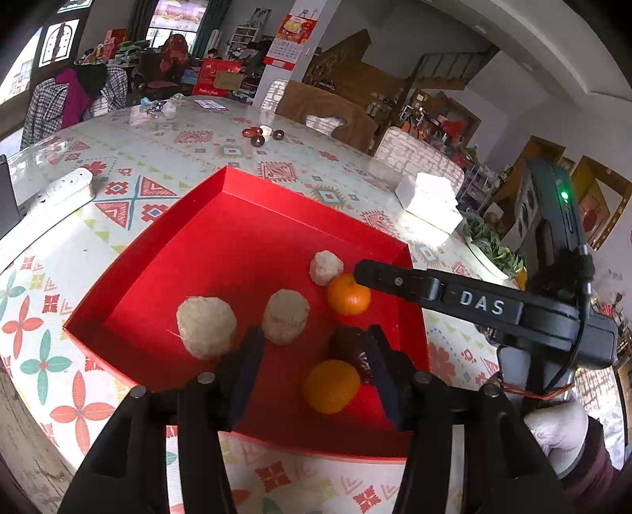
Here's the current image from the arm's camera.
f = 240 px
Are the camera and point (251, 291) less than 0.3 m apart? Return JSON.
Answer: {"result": true}
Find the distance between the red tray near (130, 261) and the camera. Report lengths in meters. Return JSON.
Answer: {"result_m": 0.137}
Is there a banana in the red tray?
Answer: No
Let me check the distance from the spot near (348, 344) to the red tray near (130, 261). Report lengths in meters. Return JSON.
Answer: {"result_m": 0.167}
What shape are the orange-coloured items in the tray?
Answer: Round
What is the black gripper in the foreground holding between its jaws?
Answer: It does not appear to be holding anything; its jaws are open over the tray.
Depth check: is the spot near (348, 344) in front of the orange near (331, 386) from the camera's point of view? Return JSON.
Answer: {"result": false}
